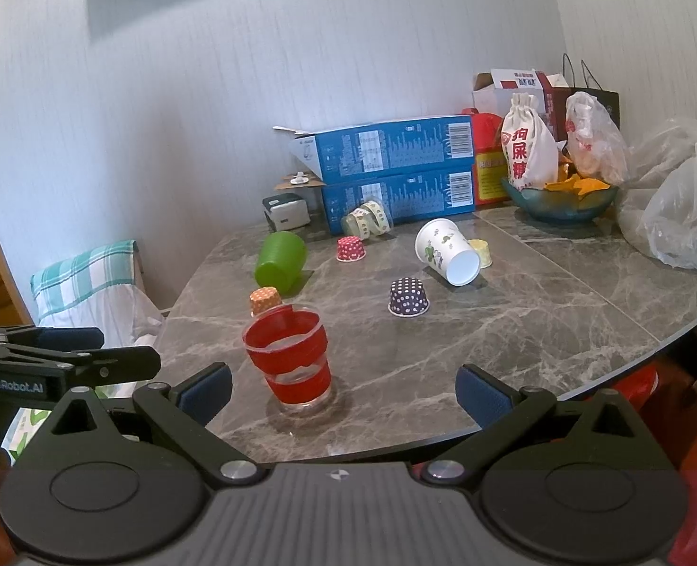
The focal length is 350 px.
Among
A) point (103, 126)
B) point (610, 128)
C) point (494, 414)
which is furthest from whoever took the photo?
point (103, 126)

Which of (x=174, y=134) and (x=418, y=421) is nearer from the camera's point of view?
(x=418, y=421)

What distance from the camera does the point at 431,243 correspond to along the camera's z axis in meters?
0.443

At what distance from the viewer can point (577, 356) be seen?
275 mm

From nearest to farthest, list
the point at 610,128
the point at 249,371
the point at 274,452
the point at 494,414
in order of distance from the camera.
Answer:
1. the point at 494,414
2. the point at 274,452
3. the point at 249,371
4. the point at 610,128

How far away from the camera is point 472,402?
0.114 meters

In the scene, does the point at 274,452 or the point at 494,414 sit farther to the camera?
the point at 274,452

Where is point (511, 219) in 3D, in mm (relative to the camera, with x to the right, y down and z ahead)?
(311, -121, 616)

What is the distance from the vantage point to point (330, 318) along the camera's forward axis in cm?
41.9

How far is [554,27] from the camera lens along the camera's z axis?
2.431 ft

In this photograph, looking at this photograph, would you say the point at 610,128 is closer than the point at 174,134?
Yes

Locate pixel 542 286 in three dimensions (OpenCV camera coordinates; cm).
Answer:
(24.0, 0.5, 39.0)

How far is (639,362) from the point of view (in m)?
0.242

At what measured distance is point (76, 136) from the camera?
2.367 feet

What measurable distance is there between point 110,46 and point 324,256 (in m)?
0.858

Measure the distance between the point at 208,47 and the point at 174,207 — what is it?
44.1 centimetres

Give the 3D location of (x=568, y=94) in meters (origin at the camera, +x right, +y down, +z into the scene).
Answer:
(0.595, -0.510, 0.717)

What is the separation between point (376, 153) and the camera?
2.044ft

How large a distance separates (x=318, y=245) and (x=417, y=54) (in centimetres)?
58.7

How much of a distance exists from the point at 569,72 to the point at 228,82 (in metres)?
0.960

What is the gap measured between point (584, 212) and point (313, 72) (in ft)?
2.260

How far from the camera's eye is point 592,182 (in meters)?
0.467

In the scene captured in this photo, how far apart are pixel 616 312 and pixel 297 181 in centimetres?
60.9
